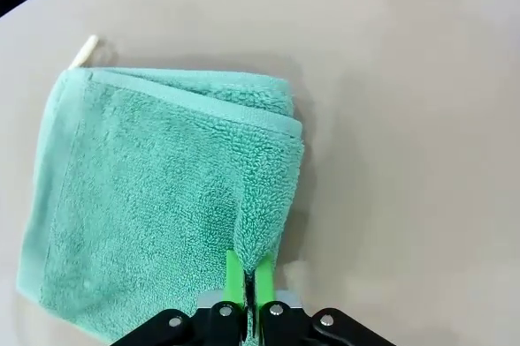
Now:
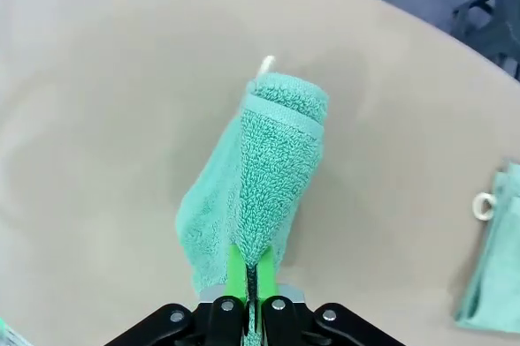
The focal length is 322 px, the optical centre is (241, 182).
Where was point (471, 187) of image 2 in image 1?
out of view
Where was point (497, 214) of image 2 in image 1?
out of view
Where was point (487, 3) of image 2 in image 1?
out of view
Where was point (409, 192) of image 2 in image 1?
out of view
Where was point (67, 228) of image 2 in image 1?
out of view
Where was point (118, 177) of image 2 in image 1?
out of view
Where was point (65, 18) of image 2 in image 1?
[38, 116]
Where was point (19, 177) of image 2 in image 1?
out of view
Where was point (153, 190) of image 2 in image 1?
out of view
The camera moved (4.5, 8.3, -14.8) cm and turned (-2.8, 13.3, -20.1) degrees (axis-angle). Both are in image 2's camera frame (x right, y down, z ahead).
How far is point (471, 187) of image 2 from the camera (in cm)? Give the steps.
In image 1: out of view, so can't triangulate
Depth by eye ≈ 27.5 cm
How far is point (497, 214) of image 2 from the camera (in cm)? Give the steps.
In image 1: out of view, so can't triangulate
Depth by eye ≈ 26.1 cm
